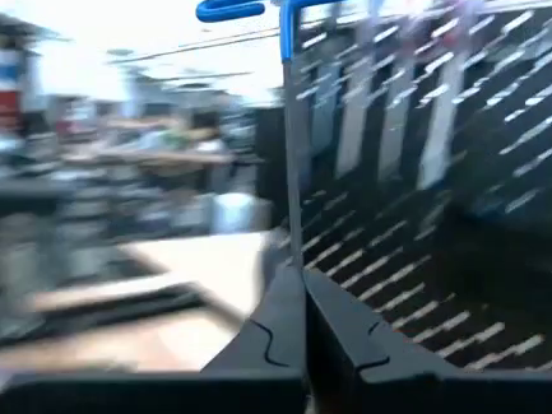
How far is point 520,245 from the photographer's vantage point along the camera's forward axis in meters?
0.309

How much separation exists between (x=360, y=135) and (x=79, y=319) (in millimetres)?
532

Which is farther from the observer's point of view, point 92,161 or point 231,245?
point 92,161

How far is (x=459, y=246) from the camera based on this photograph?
0.332 meters

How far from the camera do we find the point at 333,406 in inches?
2.93

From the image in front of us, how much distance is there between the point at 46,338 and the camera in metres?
0.589

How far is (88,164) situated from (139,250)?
1.732 m

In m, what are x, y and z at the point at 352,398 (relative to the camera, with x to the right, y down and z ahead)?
(0.012, 0.029, 0.063)

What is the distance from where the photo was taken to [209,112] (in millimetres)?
3158

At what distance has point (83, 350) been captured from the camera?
1.889 feet

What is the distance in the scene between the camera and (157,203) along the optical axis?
3.017 m

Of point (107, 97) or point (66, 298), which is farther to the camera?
point (107, 97)

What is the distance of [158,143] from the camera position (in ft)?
9.602

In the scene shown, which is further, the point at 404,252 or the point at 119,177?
the point at 119,177

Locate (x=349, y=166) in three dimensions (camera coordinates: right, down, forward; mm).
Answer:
(66, -37, 377)

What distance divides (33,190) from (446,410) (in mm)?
987

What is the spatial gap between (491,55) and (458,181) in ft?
0.318
